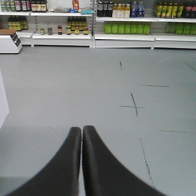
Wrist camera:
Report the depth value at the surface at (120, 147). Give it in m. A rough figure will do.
It's 1.5 metres away.
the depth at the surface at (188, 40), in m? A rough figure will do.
Approximately 3.1 metres.
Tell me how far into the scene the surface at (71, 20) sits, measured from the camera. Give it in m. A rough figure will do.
It's 3.2 metres away.
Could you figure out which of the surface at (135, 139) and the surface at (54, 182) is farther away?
The surface at (135, 139) is further away.
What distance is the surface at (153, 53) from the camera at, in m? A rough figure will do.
It's about 3.0 metres away.
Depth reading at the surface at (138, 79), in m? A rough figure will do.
About 2.3 metres.
